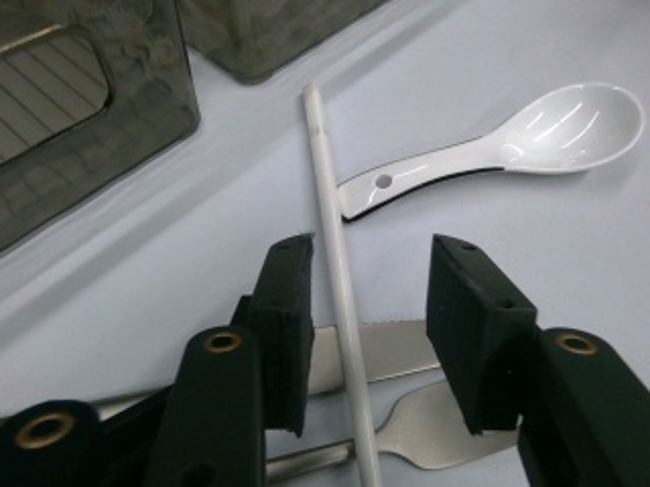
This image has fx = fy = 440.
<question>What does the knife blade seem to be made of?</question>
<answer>The knife blade seems to be made of metal.</answer>
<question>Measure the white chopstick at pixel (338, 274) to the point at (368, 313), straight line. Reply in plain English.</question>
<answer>~0.018 meters</answer>
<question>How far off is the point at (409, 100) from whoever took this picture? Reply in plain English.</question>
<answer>The point at (409, 100) sits about 0.210 meters away.</answer>
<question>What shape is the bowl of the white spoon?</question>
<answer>The bowl of the white spoon is a rounded oval.</answer>
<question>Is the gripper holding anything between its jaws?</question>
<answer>No, the jaws are open and don't appear to be gripping anything.</answer>
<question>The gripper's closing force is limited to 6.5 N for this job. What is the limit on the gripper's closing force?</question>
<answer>The closing force is limited to 6.5 N.</answer>
